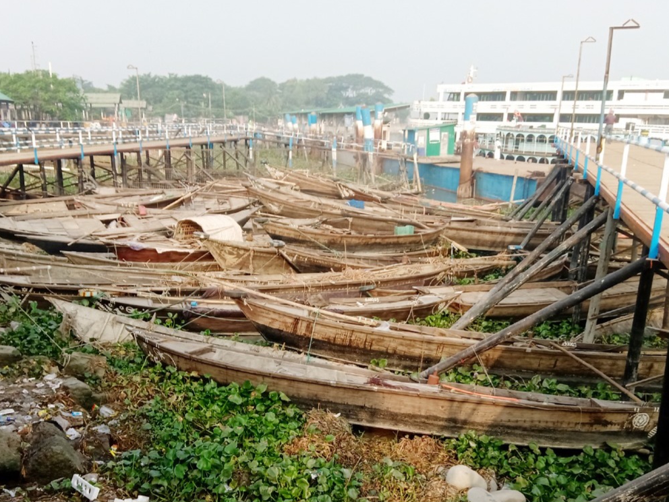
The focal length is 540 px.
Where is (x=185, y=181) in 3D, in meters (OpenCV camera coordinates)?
(-8.07, -3.77, 28.60)

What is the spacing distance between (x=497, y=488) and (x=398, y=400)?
61.0 inches

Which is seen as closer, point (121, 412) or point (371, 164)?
point (121, 412)

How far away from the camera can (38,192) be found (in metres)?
21.1

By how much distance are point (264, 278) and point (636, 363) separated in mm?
7114

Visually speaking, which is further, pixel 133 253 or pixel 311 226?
pixel 311 226

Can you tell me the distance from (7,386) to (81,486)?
2731mm

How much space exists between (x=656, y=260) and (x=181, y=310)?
313 inches

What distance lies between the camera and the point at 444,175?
3326 cm

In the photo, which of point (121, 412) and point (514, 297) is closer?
point (121, 412)

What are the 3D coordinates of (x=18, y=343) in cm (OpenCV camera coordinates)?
(-525, 153, 867)

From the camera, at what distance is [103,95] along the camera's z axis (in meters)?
63.9

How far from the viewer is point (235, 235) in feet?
45.9

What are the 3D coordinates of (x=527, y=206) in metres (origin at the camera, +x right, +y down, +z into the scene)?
(6.81, -1.56, 19.28)

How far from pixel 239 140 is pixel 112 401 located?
100 feet

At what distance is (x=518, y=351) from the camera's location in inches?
334

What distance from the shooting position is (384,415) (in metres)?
7.29

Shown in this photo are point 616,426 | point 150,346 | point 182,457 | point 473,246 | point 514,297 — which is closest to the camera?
point 182,457

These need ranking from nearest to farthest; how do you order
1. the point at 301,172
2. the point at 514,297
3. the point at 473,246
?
the point at 514,297
the point at 473,246
the point at 301,172

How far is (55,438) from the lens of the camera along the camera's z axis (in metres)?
5.53

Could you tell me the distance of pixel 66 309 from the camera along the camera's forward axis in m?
9.35

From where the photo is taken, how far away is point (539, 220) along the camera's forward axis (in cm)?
1511

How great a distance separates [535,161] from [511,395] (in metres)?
32.2
